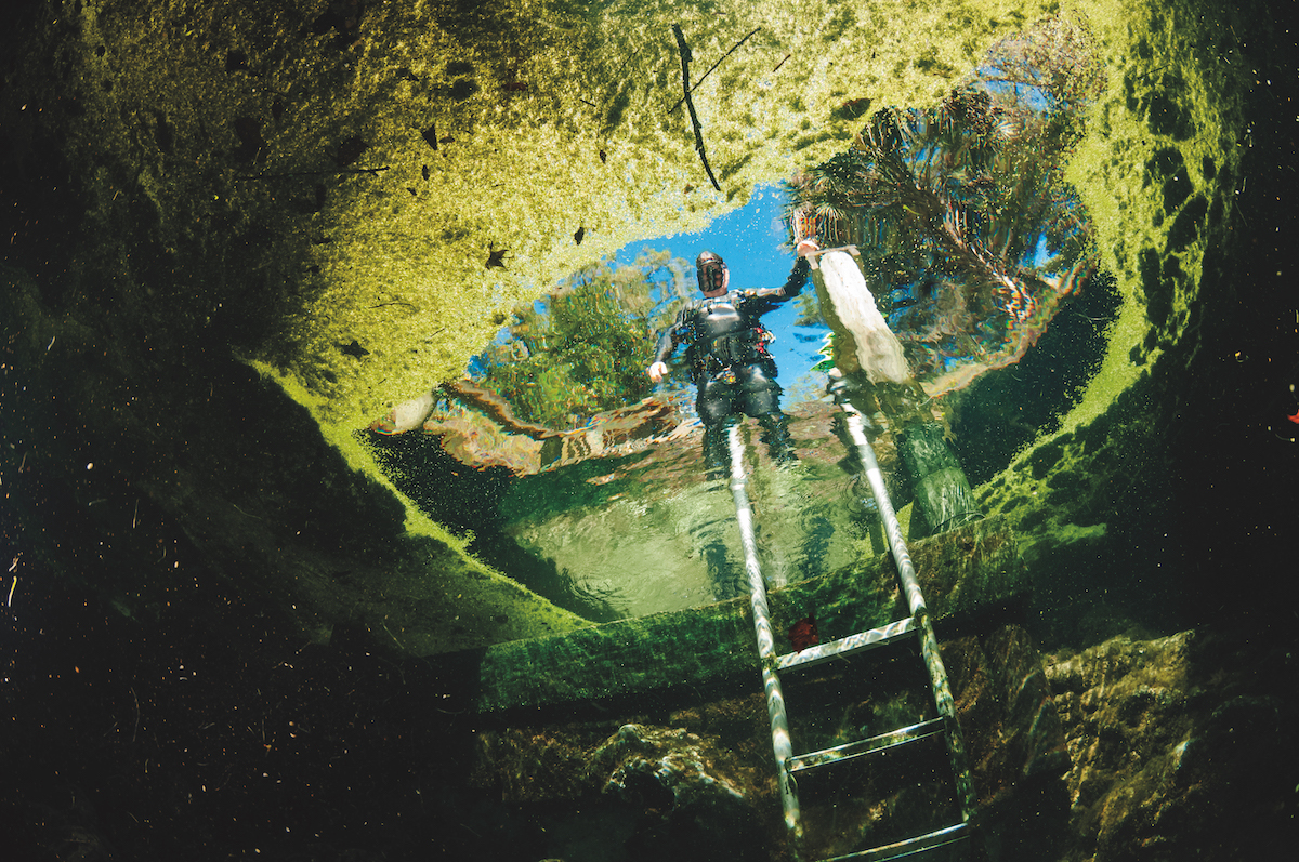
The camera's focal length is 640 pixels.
Tell me if the diver is nearer to the camera than 30ft.
yes
Tell me if the spot at pixel (x=302, y=75) is nearer to the camera than 9ft.
no
Tell me if the spot at pixel (x=930, y=318) is nearer to the camera than 10ft.
no
Tell me if the spot at pixel (x=883, y=653) is nearer to the camera than 20ft.
yes
Tell me if the spot at pixel (x=129, y=411) is nearer to the camera than 6ft.
no
